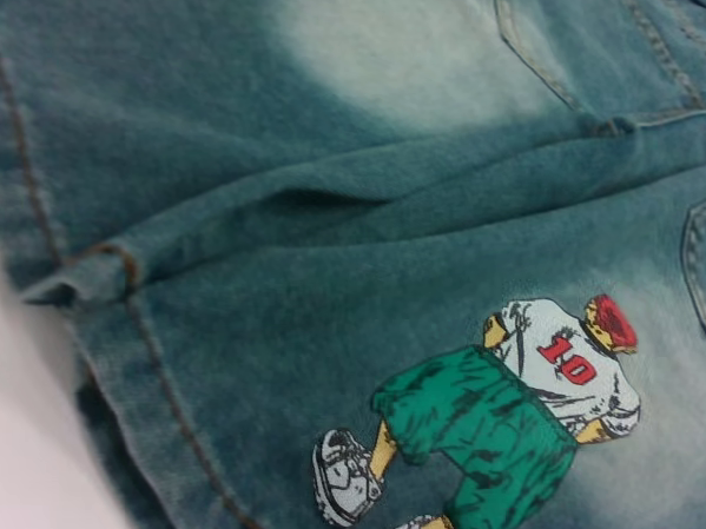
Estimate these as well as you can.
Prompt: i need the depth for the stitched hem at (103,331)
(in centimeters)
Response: 18.5

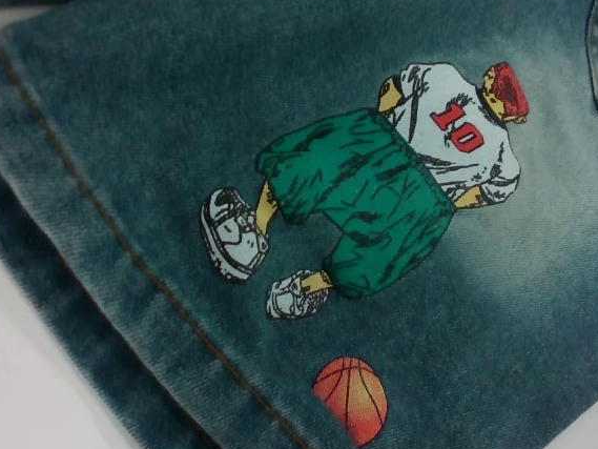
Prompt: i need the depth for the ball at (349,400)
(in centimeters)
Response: 19.8

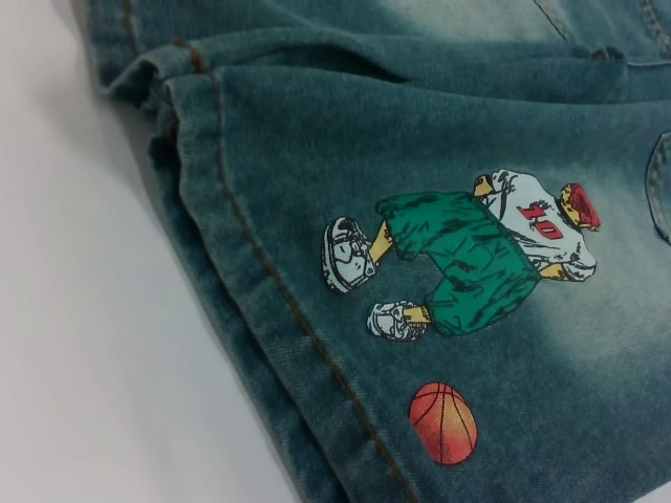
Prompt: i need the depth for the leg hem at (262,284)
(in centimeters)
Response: 20.0

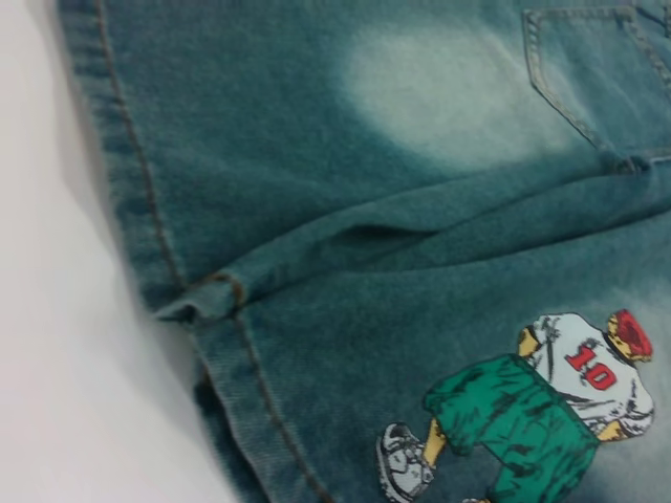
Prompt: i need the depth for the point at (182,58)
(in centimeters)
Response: 27.3

